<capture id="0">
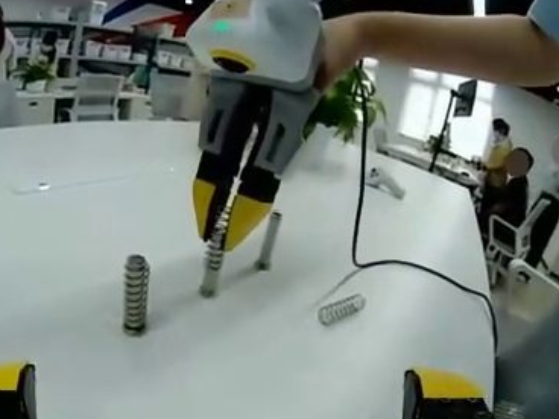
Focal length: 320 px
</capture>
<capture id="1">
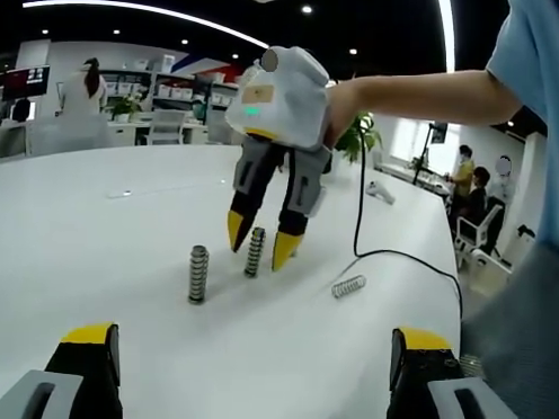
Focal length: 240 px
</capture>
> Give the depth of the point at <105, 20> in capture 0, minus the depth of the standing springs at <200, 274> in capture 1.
425.0 centimetres
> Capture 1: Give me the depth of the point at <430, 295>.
28.5 centimetres
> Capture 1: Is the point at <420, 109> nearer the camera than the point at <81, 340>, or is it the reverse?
the point at <81, 340>
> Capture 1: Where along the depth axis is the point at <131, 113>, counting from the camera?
274.1 centimetres
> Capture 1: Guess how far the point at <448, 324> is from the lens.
22.5 centimetres
